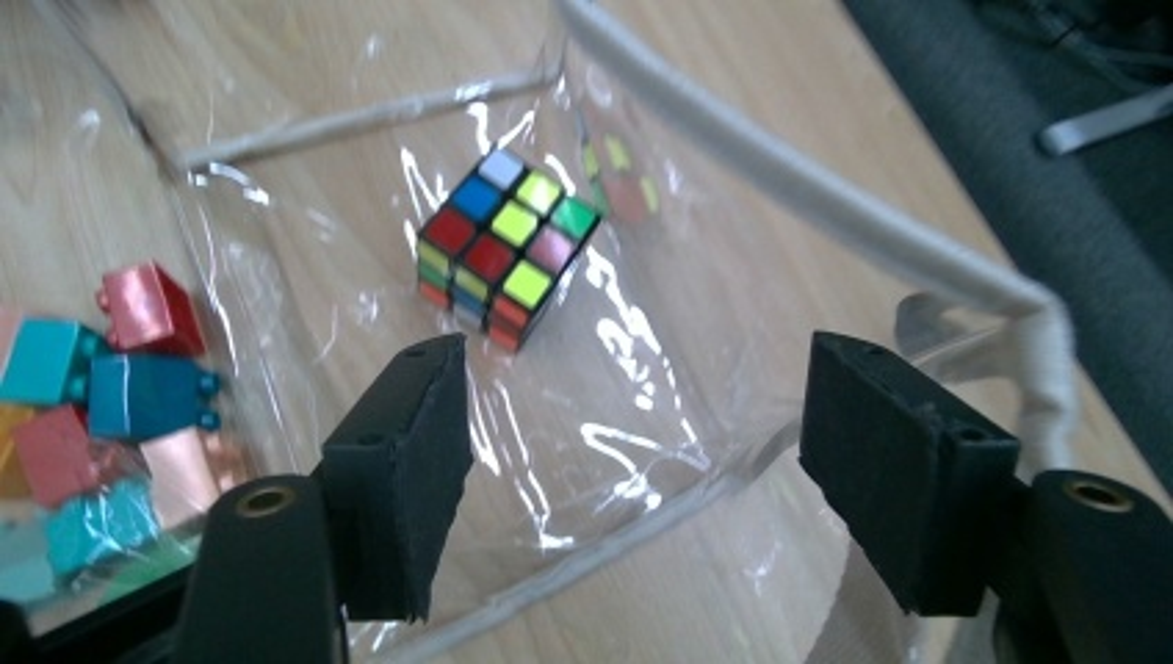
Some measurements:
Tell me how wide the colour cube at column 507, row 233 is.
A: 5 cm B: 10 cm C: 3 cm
A
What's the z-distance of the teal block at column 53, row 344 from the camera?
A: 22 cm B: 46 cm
A
